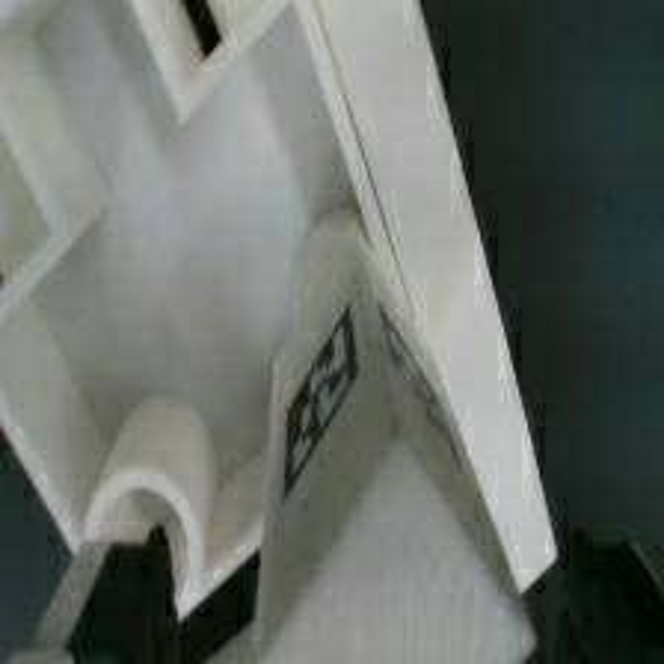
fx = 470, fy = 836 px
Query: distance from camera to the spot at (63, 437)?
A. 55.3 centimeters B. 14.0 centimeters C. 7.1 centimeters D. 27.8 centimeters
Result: B
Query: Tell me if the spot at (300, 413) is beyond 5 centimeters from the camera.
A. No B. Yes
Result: B
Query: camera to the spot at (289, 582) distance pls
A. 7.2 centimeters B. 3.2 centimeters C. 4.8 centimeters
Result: A
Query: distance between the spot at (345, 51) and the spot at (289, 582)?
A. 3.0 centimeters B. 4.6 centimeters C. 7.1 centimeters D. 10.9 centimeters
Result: C
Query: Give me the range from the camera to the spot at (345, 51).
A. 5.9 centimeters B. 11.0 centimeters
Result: B
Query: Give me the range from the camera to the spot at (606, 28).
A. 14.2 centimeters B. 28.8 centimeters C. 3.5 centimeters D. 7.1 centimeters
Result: A
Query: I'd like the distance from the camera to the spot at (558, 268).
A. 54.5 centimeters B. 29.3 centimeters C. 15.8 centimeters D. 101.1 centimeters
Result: C
